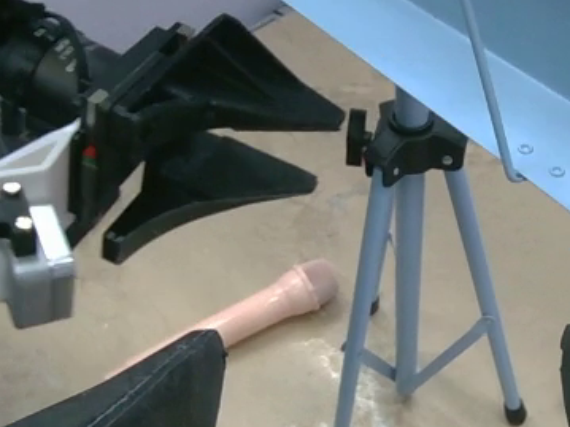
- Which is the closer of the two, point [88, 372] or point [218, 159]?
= point [218, 159]
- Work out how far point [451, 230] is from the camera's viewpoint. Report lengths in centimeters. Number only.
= 75.5
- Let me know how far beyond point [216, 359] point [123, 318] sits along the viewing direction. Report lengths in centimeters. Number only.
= 58.2
